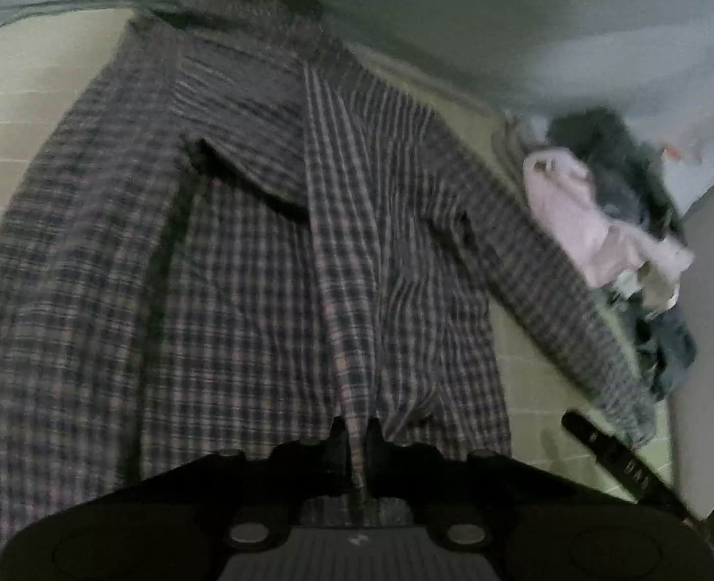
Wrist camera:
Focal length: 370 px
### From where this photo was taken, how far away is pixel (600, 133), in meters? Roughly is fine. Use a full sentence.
The camera sees pixel (600, 133) at a depth of 0.43 meters.

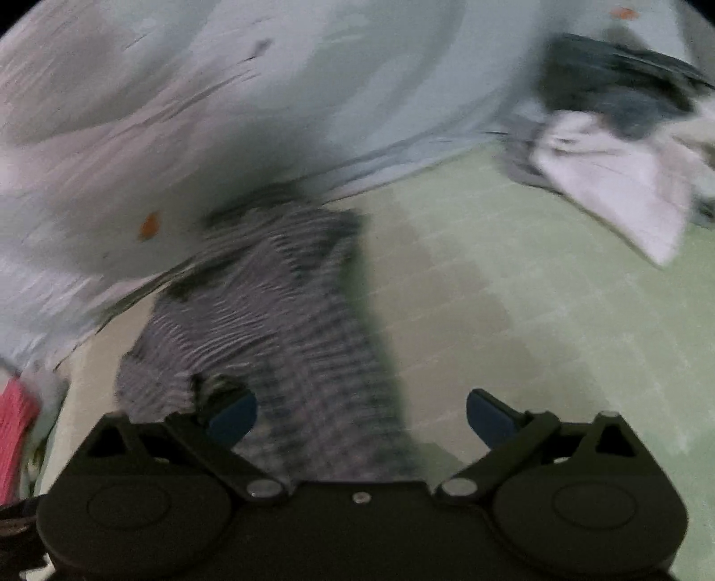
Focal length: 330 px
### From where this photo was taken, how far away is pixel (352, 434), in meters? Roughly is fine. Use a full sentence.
The camera sees pixel (352, 434) at a depth of 0.21 meters.

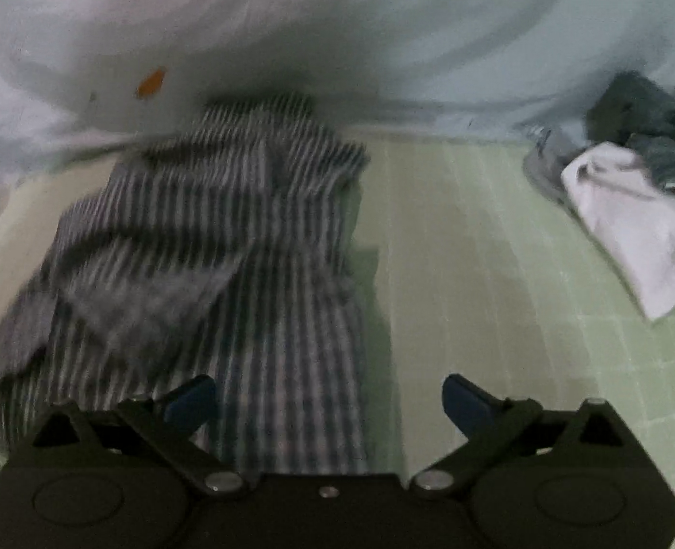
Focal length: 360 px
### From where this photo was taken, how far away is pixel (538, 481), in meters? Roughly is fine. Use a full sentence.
The camera sees pixel (538, 481) at a depth of 0.05 meters.

